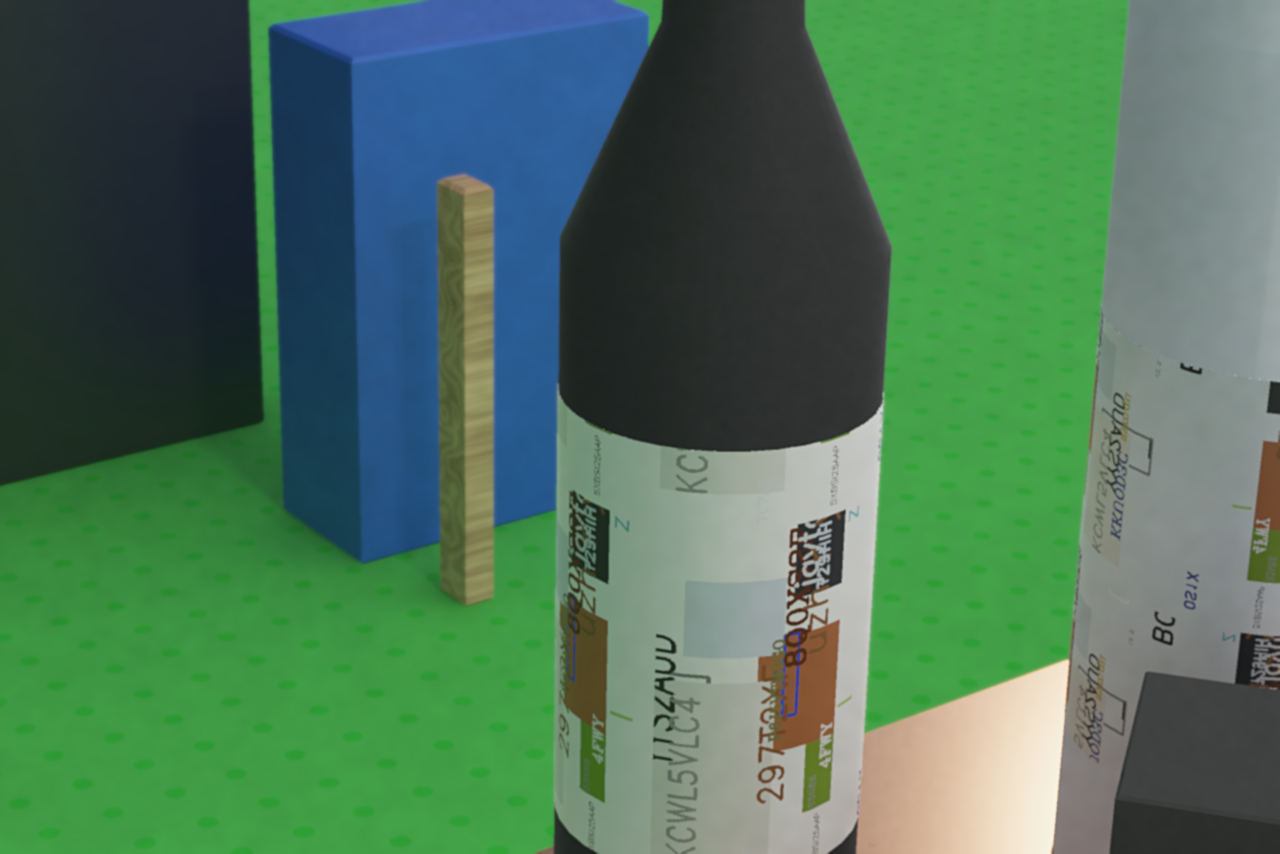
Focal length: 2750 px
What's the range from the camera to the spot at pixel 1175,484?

66.0cm.

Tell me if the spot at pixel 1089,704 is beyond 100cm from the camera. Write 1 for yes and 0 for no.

0

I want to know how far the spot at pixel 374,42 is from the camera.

245.0cm.

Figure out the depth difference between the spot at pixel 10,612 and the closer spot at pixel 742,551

186.6cm.

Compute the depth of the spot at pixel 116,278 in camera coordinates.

273.5cm.

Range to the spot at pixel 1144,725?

61.1cm.

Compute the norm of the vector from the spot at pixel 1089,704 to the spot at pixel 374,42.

183.0cm.

